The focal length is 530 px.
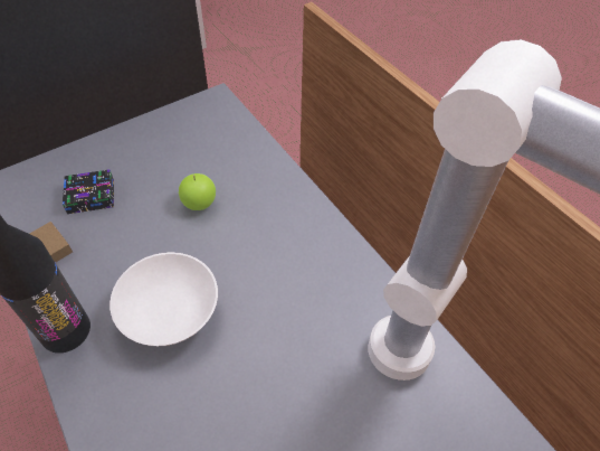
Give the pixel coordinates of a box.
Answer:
[88, 191]

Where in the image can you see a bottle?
(26, 275)

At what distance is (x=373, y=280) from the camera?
2.732 feet

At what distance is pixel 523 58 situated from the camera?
1.316 ft

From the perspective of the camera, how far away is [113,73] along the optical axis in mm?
1113

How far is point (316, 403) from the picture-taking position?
0.707 meters

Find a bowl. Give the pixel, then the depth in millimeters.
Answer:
(163, 299), 797 millimeters

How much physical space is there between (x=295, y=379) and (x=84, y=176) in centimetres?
52.5

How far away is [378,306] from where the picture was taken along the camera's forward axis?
0.804 metres

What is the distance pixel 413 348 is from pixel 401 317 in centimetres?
9.2

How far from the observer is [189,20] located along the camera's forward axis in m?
1.137

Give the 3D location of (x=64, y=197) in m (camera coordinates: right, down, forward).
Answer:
(-0.411, -0.048, 0.892)

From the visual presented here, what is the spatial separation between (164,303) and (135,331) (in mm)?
66

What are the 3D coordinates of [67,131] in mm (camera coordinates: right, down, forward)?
(-515, -207, 1140)

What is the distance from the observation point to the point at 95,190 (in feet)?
2.964

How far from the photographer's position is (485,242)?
0.963 metres

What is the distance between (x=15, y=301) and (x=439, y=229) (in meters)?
0.505
